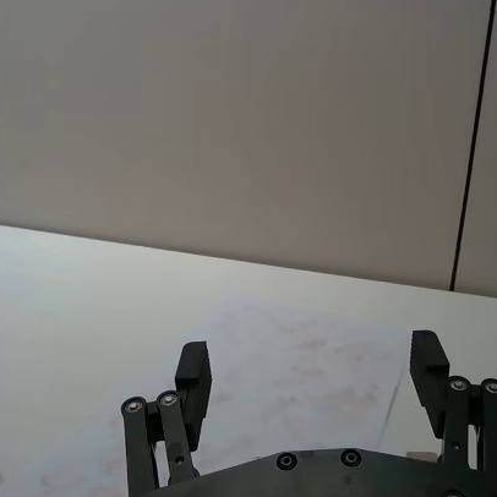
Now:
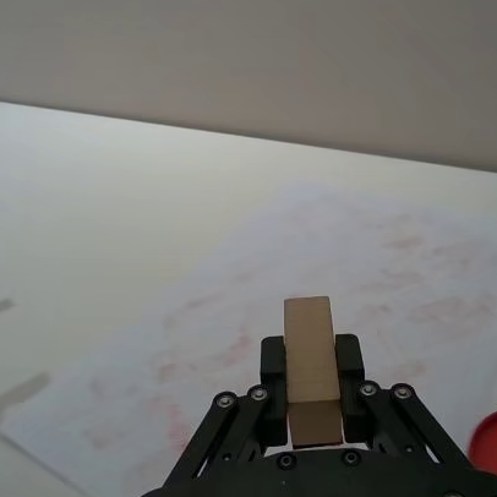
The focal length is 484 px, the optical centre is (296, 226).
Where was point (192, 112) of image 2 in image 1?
[134, 230]
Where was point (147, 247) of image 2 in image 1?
[92, 355]
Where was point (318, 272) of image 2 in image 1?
[240, 372]
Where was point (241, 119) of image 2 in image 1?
[178, 237]
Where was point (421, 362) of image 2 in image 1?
[320, 443]
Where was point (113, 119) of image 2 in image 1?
[59, 235]
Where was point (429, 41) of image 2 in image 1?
[329, 180]
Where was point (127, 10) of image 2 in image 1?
[80, 146]
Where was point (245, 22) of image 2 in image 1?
[182, 160]
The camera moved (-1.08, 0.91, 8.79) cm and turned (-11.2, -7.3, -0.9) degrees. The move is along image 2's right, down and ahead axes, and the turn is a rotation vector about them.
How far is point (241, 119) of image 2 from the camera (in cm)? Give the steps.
Match in image 1: (178, 237)
Lens distortion: small
Corrected for the turn = (178, 237) rotated by (11.2, 7.3, 0.9) degrees = (241, 141)
Disparity in y = 141 - 119 = 22 px
Pixels from centre = 141 - 226 = -85 px
Depth = (focal length * move down - pixels from centre * move ahead) / disparity = (484 * 0.91 - (-85) * 8.79) / 22 = (440.44 - (-747.15)) / 22 = 1187.59 / 22 = 54.0 cm
